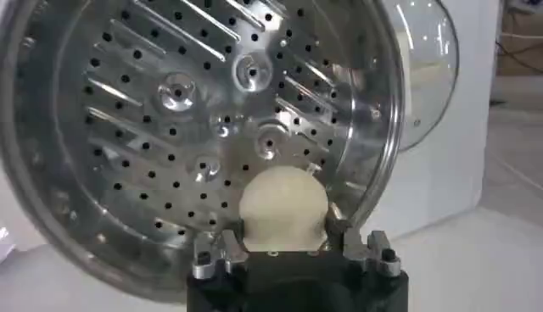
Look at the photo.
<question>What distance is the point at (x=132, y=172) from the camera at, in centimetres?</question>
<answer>25.3 cm, roughly.</answer>
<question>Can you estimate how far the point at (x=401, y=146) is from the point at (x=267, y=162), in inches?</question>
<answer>It's about 13.7 in.</answer>
